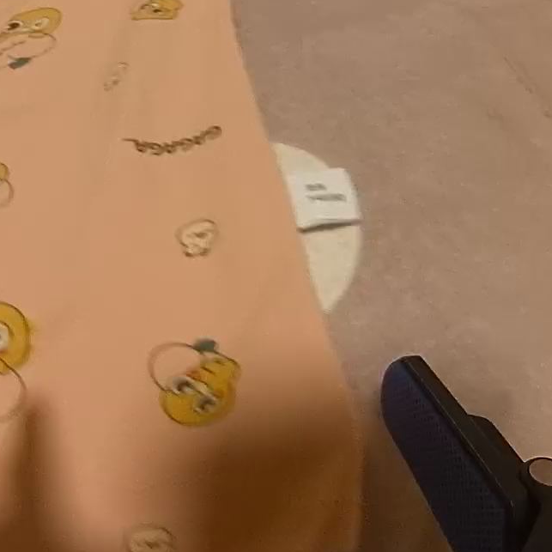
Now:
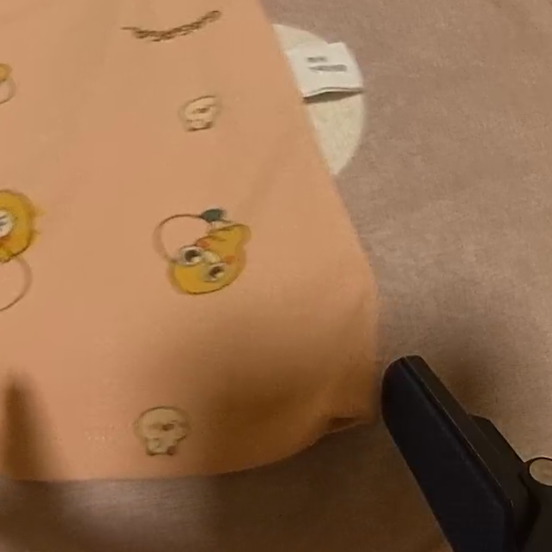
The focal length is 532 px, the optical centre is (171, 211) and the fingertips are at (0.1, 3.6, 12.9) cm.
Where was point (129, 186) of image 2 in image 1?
[124, 310]
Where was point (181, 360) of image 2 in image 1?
[170, 480]
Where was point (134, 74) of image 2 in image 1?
[133, 190]
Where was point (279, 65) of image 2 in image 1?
[278, 191]
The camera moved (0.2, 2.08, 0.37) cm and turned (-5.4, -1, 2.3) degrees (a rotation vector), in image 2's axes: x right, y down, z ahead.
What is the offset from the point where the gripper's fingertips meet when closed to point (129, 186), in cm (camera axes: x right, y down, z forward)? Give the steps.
In image 1: (124, 310)
Lens distortion: small
With the camera's turn undone = (124, 310) rotated by (5.4, 1, -2.3) degrees = (137, 260)
Parallax in y = 260 − 186 = 74 px
Pixels from centre = 260 − 211 = 49 px
Depth = (focal length × move down − pixels from centre × move ahead) ÷ parallax = (532 × 2.08 − 49 × 0.37) ÷ 74 = (1106.56 − 18.13) ÷ 74 = 1088.43 ÷ 74 = 14.7 cm
Right of the camera = (x − centre x) × depth ÷ focal length = (129 − 171) × 14.7 ÷ 532 = -1.2 cm
Down from the camera = (y − centre y) × depth ÷ focal length = (186 − 211) × 14.7 ÷ 532 = -0.7 cm
Offset = (right, down, depth) − fingertips = (-1.2, -0.7, 14.7) − (0.1, 3.6, 12.9) = (-1.3, -4.3, 1.8) cm
Between the fingers? no
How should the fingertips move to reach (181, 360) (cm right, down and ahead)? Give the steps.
In image 1: (170, 480)
Lens distortion: too large to triangulate
Depth ≈ 12.2 cm
Right of the camera = (x − centre x) × depth ÷ focal length = (181 − 171) × 12.2 ÷ 532 = 0.2 cm
Down from the camera = (y − centre y) × depth ÷ focal length = (360 − 211) × 12.2 ÷ 532 = 3.4 cm
Offset = (right, down, depth) − fingertips = (0.2, 3.4, 12.2) − (0.1, 3.6, 12.9) = (0.1, -0.2, -0.7) cm
Between the fingers? yes
